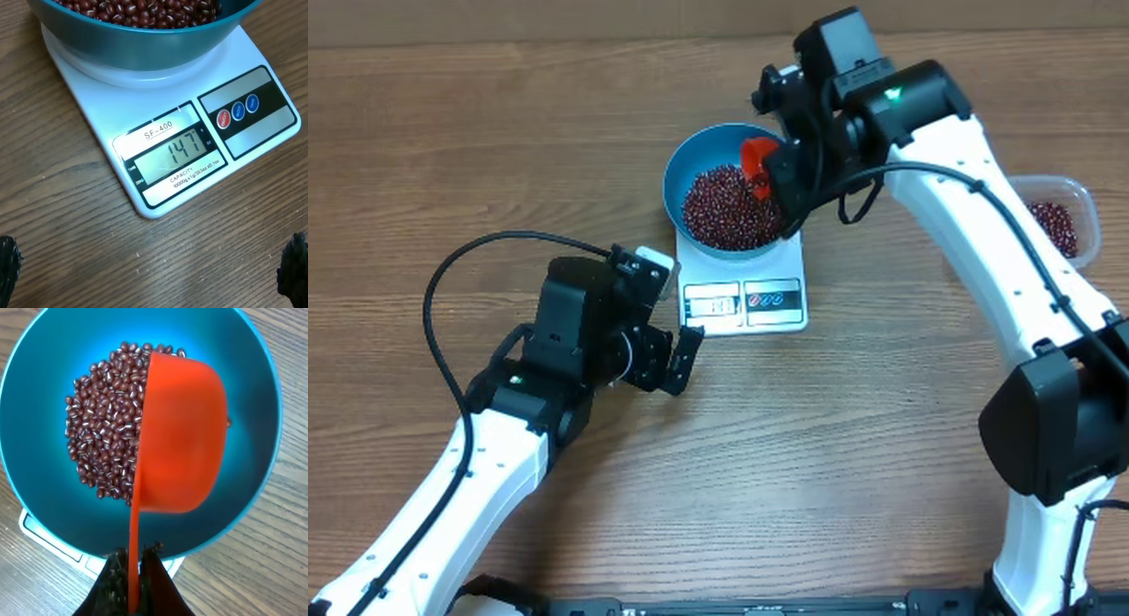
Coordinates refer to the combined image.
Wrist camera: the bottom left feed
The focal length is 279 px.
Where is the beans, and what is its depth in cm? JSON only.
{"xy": [104, 428], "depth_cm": 20.5}
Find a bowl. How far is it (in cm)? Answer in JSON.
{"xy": [15, 454], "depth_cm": 18.0}
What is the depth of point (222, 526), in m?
0.150
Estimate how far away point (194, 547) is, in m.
0.150
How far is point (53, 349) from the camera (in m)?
0.187
